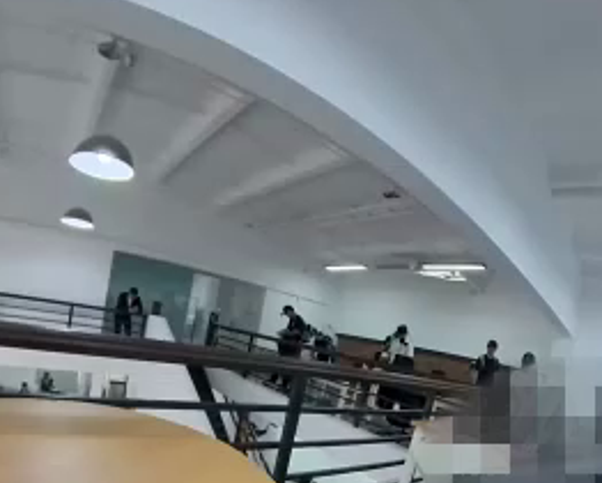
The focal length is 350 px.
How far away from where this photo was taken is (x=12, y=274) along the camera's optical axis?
4.99 meters

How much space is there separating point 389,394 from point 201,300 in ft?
13.23

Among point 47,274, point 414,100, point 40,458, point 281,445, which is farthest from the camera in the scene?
point 47,274

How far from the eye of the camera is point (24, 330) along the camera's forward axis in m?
0.83

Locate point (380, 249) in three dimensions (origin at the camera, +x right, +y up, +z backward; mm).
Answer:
(1568, -128, -7143)

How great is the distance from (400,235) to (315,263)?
7.627ft

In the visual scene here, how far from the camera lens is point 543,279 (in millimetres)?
3865

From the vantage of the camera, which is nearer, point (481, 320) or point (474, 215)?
point (474, 215)

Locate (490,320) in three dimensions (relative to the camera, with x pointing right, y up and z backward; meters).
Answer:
(3.492, -1.242, -6.085)

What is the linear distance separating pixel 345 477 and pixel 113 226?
20.048 ft

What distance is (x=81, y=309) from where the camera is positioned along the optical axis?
5.67 meters

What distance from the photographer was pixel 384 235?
22.586 ft

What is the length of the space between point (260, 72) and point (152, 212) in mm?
5792

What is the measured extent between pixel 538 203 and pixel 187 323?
5.86 metres

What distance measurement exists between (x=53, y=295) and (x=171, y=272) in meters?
2.31

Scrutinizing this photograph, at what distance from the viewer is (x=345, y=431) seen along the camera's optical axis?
12.973 ft

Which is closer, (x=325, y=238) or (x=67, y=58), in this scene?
(x=67, y=58)

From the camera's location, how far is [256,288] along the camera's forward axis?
7.21m

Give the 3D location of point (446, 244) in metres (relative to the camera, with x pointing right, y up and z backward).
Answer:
(2.665, 0.027, -6.510)

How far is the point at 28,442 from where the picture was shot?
52.7 centimetres

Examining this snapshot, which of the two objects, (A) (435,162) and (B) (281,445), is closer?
(B) (281,445)

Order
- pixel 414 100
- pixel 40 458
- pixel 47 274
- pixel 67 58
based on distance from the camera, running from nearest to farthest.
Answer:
1. pixel 40 458
2. pixel 414 100
3. pixel 67 58
4. pixel 47 274

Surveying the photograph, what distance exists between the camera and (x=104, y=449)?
610 millimetres
